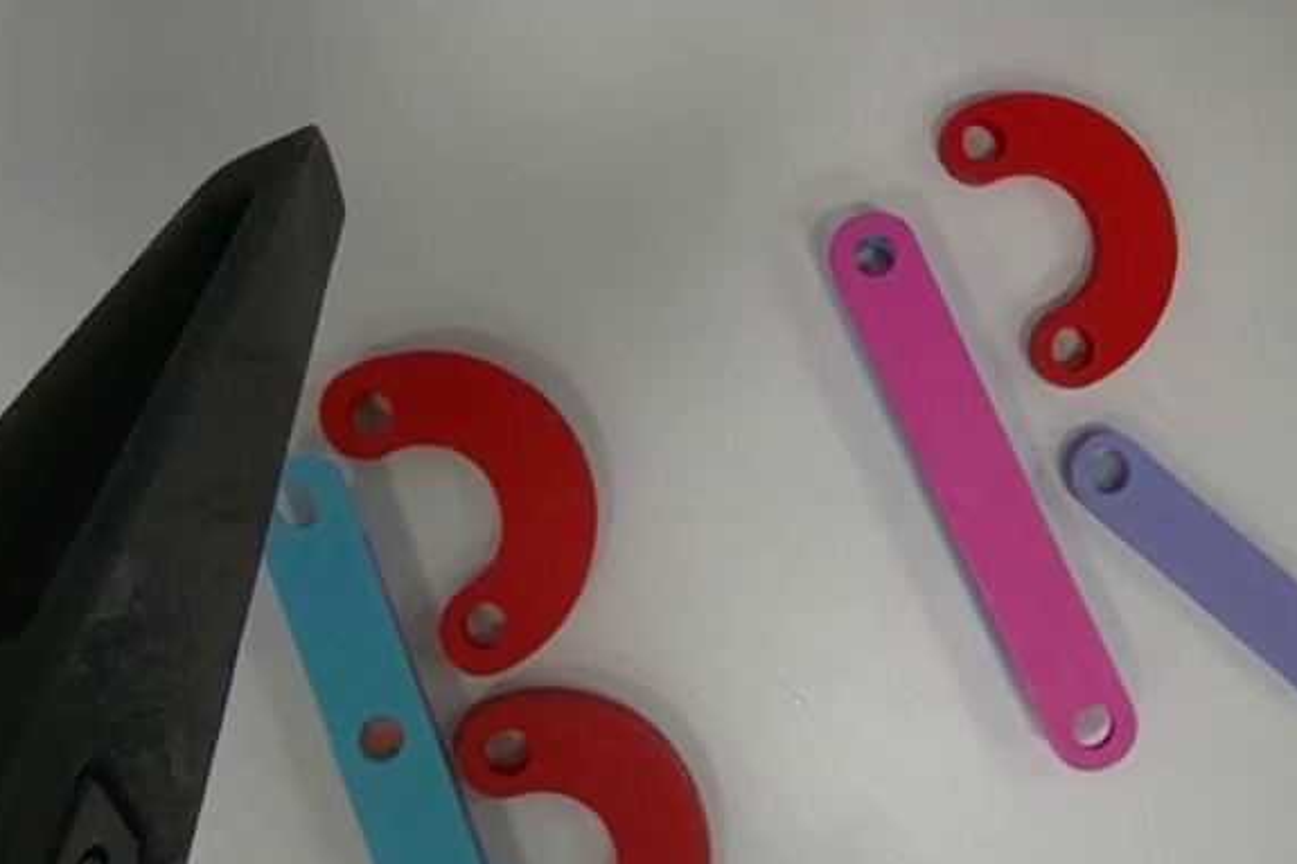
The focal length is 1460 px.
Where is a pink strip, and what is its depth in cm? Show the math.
Pixel: (1050, 639)
Endpoints: (854, 219), (1107, 763)
Size in the image = √((1107 − 854)² + (763 − 219)²) = 600 px
Real size ≈ 13.1 cm
Distance = focal length × real size ÷ size in the image = 1460 × 13.1 ÷ 600 = 31.9 cm
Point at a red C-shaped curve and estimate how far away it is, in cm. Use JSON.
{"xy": [1040, 136], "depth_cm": 33.6}
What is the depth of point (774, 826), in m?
0.318
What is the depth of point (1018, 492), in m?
0.319
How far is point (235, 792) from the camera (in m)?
0.304
